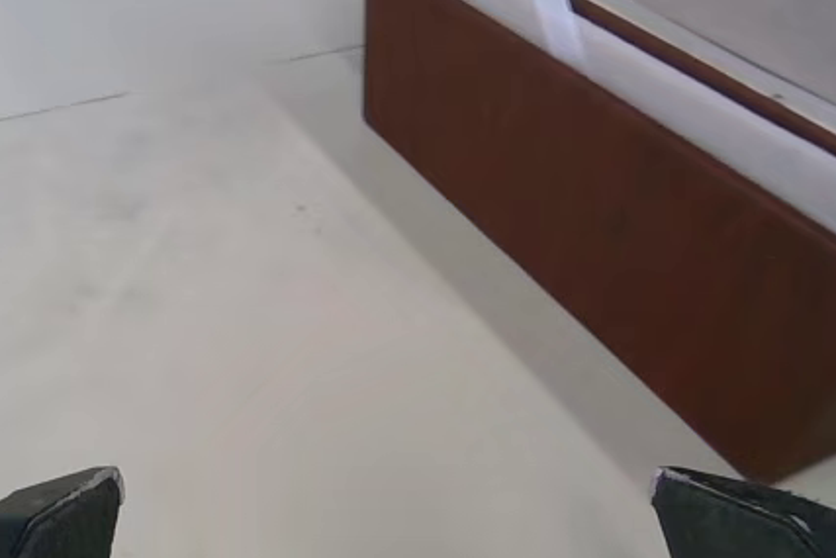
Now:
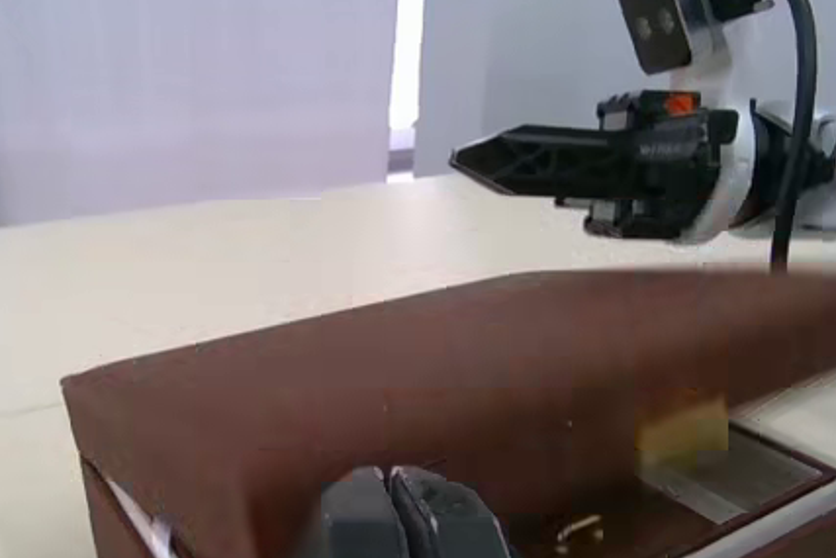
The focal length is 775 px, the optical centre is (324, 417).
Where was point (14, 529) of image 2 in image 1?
[386, 232]
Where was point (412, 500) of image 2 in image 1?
on the gripper
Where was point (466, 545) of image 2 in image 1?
on the gripper
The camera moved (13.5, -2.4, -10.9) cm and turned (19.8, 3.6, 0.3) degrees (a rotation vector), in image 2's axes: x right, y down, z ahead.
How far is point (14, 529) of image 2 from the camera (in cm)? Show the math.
In image 1: (386, 232)
Lens distortion: small
Corrected for the turn = (386, 232) rotated by (-19.8, -3.6, -0.3) degrees = (336, 504)
Shift in x = 336 - 14 = 322 px
Pixels from centre = 336 - 324 = 12 px
Depth = (focal length * move right - pixels from centre * move ahead) / shift = (775 * 13.5 - 12 * (-10.9)) / 322 = (10462.5 - (-130.8)) / 322 = 10593.3 / 322 = 32.9 cm
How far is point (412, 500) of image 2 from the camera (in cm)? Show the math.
In image 1: it moves with the camera, so can't triangulate
Depth by eye: about 8.5 cm
